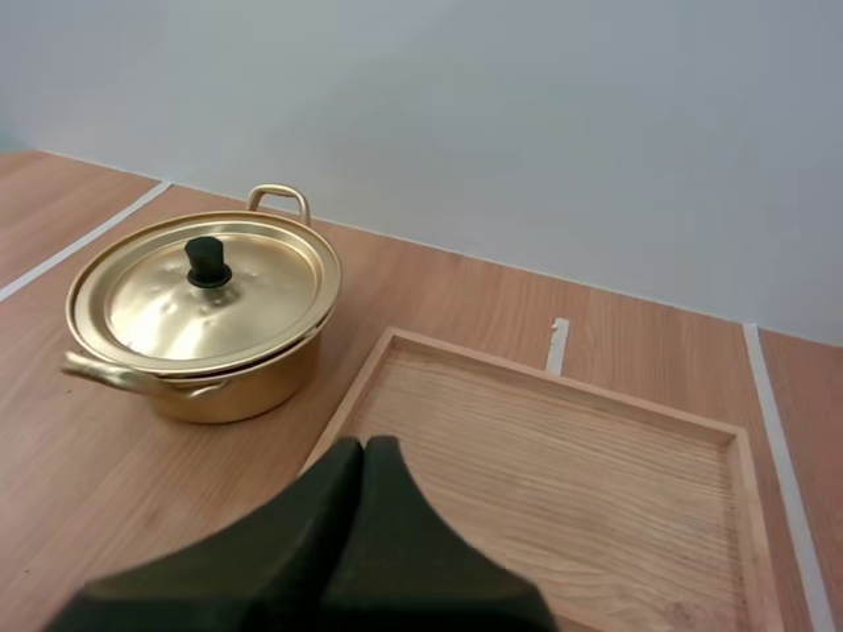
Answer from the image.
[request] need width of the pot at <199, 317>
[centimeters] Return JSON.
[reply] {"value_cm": 17.0}
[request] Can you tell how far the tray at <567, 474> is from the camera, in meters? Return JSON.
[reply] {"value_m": 0.324}
